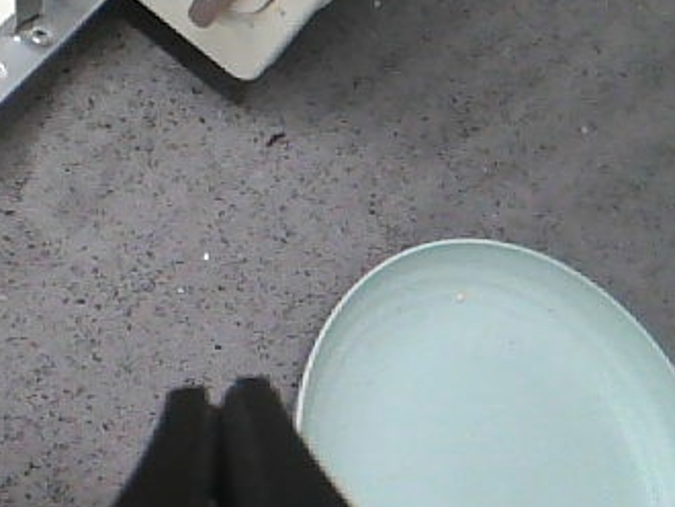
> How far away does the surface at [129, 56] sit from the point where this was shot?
The camera is 0.421 metres from the surface at [129, 56].
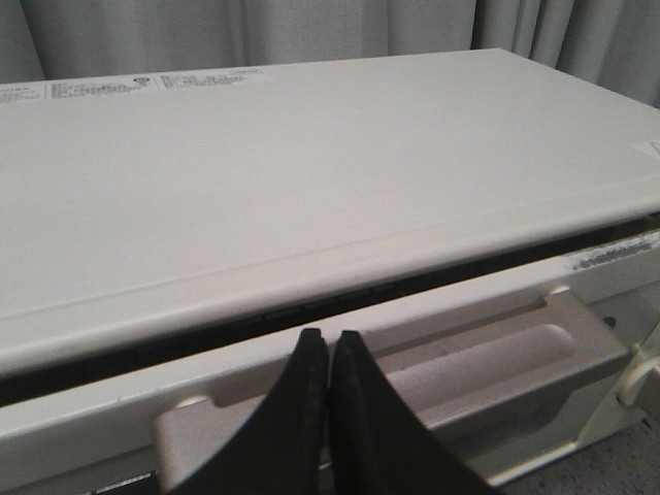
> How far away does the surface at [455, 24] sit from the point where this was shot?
The camera is 0.492 metres from the surface at [455, 24].
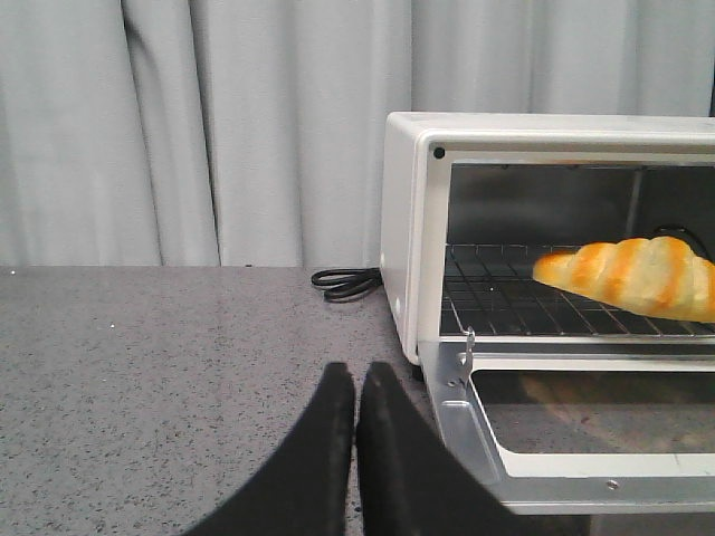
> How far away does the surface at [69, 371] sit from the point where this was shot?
The camera is 0.456 metres from the surface at [69, 371].
